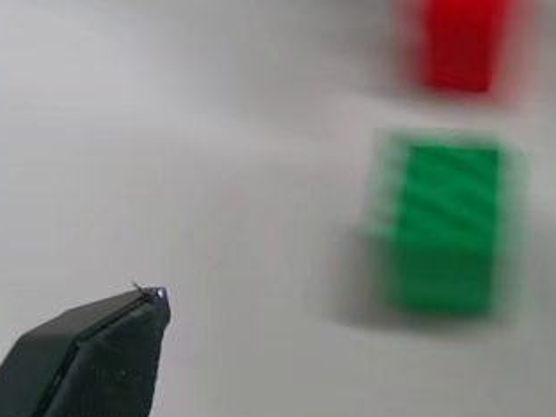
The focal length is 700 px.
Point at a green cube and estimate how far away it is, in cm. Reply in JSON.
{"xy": [446, 222], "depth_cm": 16.0}
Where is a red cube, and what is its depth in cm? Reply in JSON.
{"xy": [464, 7], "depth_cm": 19.3}
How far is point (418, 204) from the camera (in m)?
0.163
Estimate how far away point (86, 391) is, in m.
0.072
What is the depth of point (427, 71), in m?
0.213
